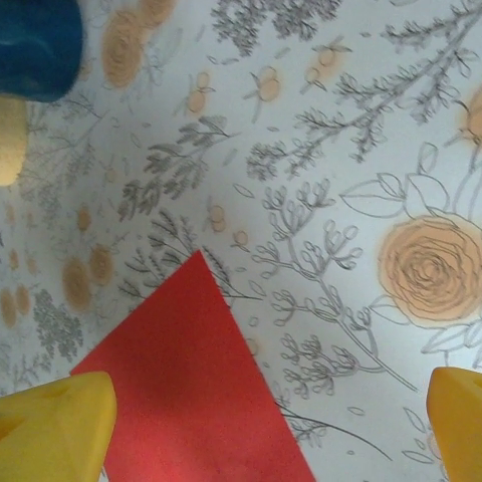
Horizontal and vertical move so the jaws point at the sheet seen at (194, 393) (cm)? Answer: That's 4.3 cm left and 10.4 cm down.
Forward distance along the gripper's pointing direction, fingertips to the sheet seen at (194, 393) (cm)? Answer: Still 9.9 cm.
